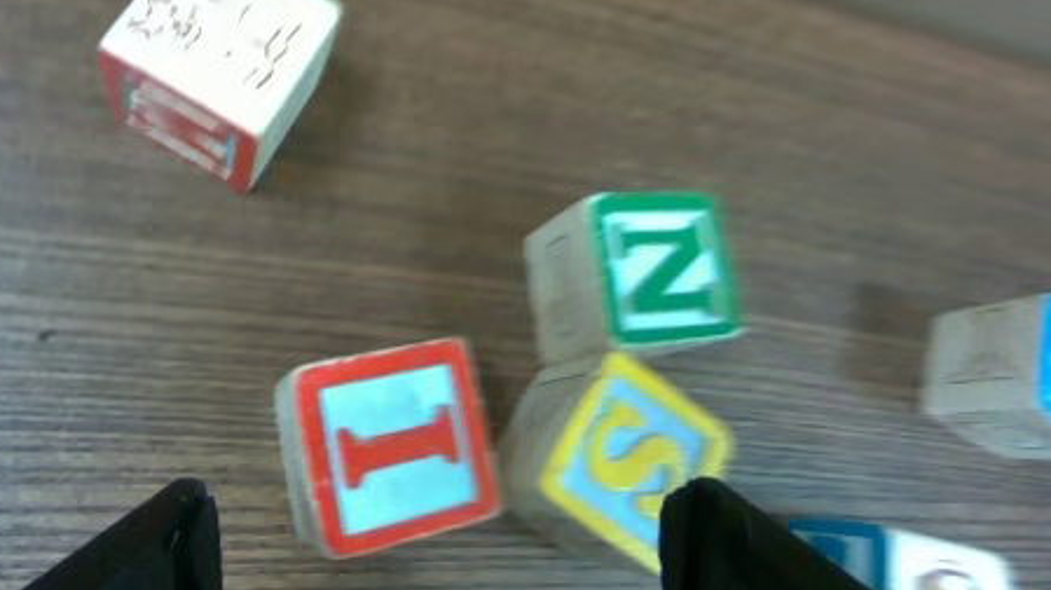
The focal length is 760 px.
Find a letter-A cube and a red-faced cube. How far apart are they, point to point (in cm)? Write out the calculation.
Letter-A cube: at (214, 47), depth ≈ 13.2 cm
Red-faced cube: at (392, 481), depth ≈ 12.2 cm
Offset across the image ≈ 7.9 cm
Depth offset = 13.2 - 12.2 = 1.0 cm
Total distance = √(offset across the image² + depth offset²) = √(7.9² + 1.0²) = 8.0 cm
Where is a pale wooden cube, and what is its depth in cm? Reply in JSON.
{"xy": [609, 438], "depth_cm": 13.4}
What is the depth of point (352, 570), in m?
0.146
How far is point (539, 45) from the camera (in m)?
0.194
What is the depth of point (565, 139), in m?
0.189
